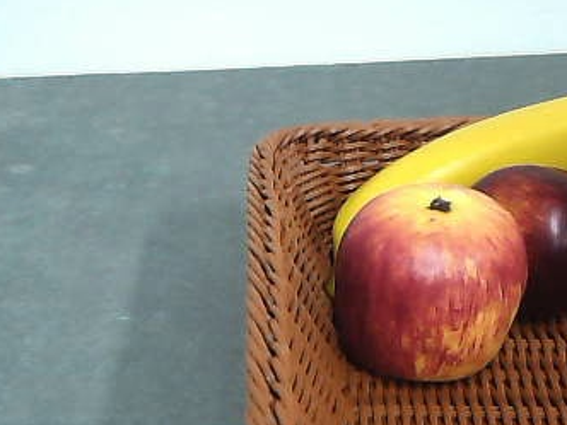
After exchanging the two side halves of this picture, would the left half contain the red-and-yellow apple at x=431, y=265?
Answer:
yes
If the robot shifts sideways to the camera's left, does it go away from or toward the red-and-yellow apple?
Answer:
away from
